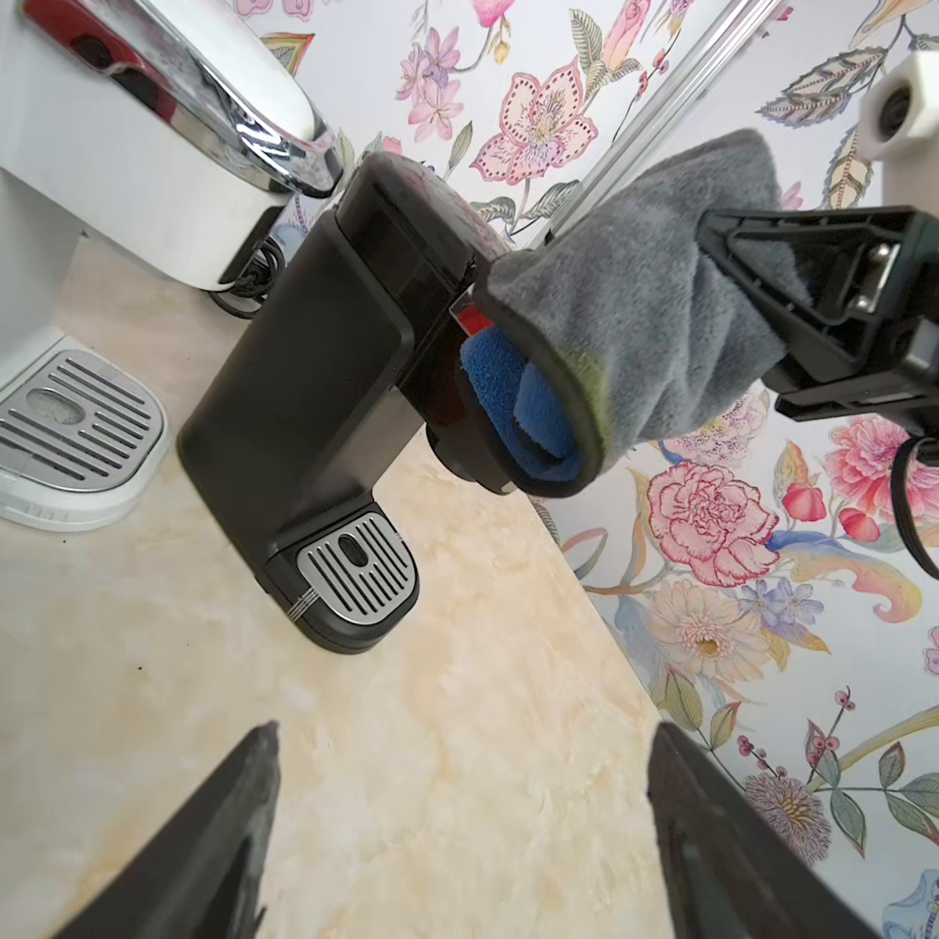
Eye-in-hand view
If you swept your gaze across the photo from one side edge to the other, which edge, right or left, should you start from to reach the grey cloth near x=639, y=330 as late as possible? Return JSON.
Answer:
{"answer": "left"}
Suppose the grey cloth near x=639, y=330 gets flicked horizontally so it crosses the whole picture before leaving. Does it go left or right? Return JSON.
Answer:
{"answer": "left"}
